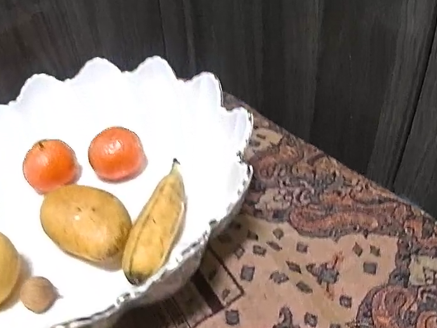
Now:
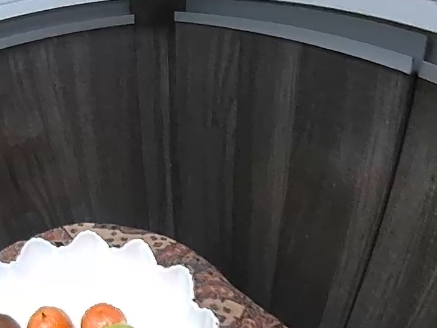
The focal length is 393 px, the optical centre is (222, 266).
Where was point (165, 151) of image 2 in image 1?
[185, 6]
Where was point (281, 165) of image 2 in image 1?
out of view
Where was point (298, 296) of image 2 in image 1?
[342, 132]
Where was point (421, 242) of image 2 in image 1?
out of view
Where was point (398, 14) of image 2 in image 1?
out of view
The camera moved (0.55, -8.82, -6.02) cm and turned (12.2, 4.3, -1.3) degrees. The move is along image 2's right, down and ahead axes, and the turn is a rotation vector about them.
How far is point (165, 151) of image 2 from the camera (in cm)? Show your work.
Match in image 1: (185, 6)
Lens distortion: too large to triangulate
Estimated depth ~ 61.4 cm
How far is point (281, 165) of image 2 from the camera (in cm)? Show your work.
Match in image 1: out of view, so can't triangulate
Estimated depth ~ 40.2 cm
